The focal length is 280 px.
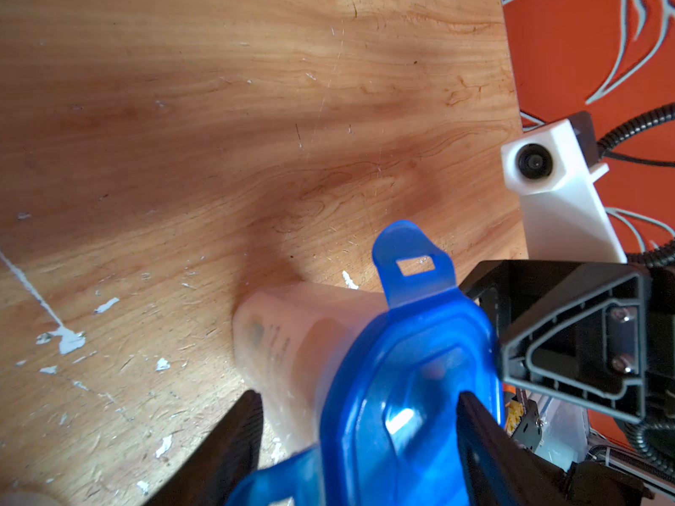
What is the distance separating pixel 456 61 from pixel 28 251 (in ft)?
1.305

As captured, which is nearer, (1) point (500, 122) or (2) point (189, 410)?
(2) point (189, 410)

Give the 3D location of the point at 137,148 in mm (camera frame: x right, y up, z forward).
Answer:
(-112, 56, 170)

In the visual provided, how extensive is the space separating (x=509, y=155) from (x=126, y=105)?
8.62 inches

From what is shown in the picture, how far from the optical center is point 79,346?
0.160 metres

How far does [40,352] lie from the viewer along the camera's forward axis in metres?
0.153

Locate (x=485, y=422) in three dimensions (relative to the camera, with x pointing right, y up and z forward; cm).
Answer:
(4.1, -4.4, 7.7)

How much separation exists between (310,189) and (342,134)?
2.21 inches

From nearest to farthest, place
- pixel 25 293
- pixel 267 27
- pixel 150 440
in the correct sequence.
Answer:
pixel 25 293 → pixel 150 440 → pixel 267 27

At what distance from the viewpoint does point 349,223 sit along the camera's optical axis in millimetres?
245

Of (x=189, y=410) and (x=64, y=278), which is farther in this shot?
(x=189, y=410)

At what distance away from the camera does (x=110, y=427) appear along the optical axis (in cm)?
16.7

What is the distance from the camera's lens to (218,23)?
7.49 inches

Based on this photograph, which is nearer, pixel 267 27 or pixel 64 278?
pixel 64 278

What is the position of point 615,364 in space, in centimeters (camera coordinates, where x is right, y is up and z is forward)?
(13.1, -4.9, 12.4)

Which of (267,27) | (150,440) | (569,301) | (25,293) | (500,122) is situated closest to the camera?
(569,301)

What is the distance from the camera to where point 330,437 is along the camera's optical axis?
8.2 cm

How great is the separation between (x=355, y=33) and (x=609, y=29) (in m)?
0.398

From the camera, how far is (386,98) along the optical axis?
0.266 m

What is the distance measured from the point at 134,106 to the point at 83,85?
0.84 inches

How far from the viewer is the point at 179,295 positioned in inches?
7.16

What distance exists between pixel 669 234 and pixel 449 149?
0.382 metres

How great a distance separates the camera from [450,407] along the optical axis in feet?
0.336
